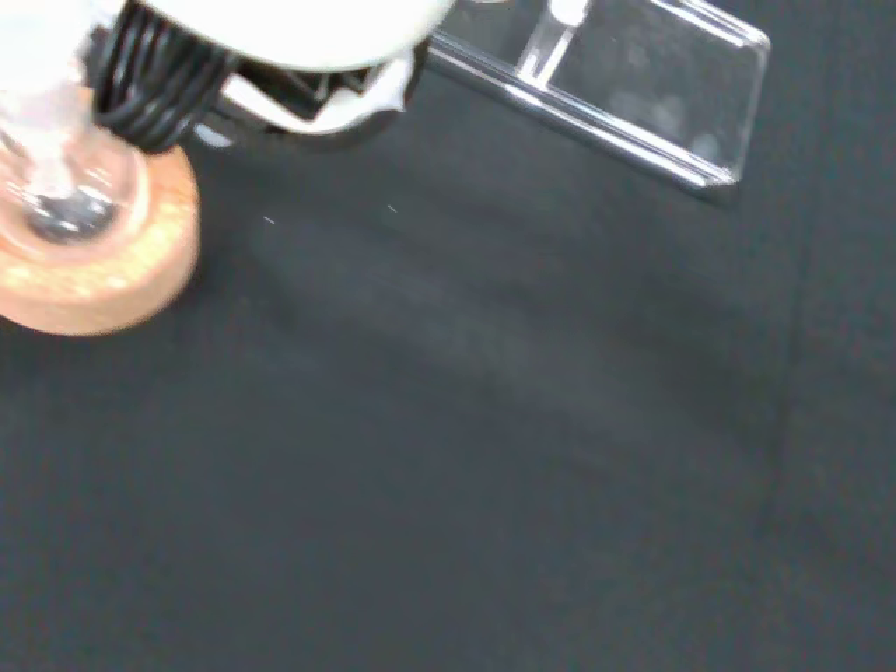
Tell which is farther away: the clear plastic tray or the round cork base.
the clear plastic tray
